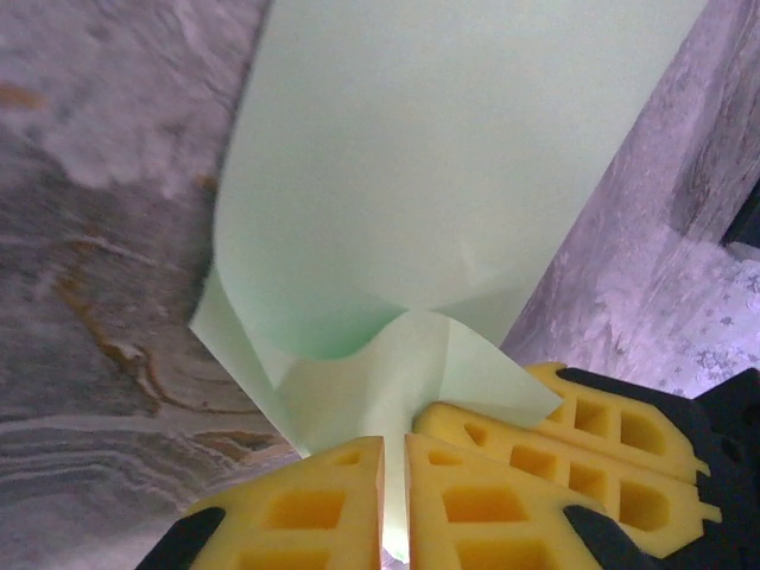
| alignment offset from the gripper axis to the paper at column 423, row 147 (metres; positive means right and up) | [0.005, 0.059] |
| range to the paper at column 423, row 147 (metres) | 0.076 |
